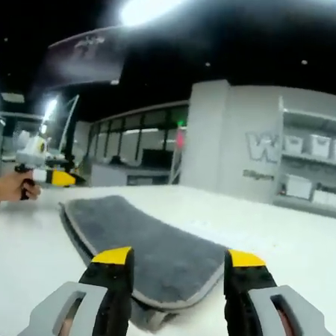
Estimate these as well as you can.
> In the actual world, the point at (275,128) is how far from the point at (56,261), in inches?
112.0 inches
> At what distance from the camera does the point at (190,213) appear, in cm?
49.3 centimeters
